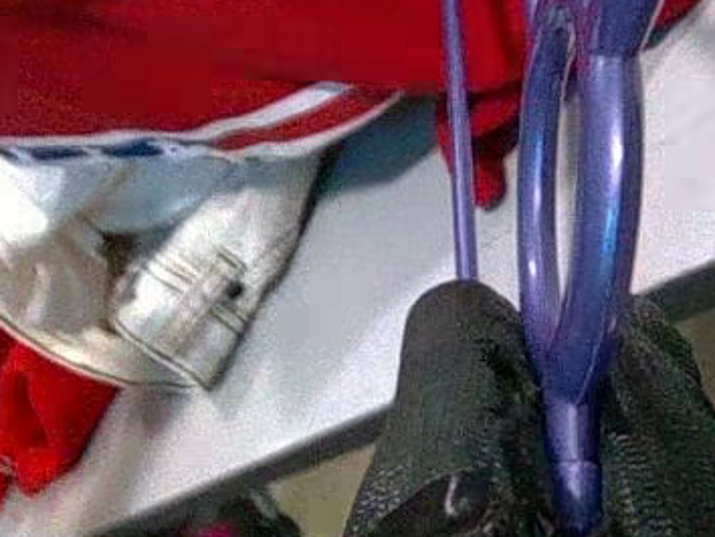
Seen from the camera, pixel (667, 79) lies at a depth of 201mm.
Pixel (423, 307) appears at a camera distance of 88mm.
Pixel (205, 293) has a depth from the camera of 349mm.
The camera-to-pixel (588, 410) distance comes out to 68mm.
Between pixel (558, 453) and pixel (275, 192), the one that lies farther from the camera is pixel (275, 192).
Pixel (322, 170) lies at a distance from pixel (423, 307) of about 279mm.
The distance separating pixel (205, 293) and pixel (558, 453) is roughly 293mm.
